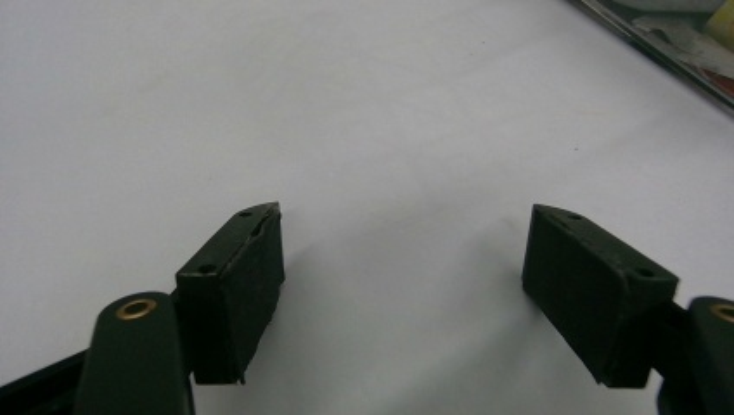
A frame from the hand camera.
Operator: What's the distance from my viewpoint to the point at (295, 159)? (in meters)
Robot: 0.13 m
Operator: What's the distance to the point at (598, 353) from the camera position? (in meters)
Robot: 0.07 m
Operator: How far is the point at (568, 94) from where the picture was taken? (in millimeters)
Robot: 151 mm
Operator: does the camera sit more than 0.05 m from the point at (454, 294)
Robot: yes
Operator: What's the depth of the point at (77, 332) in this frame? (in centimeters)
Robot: 10 cm
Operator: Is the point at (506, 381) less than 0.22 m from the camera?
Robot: yes
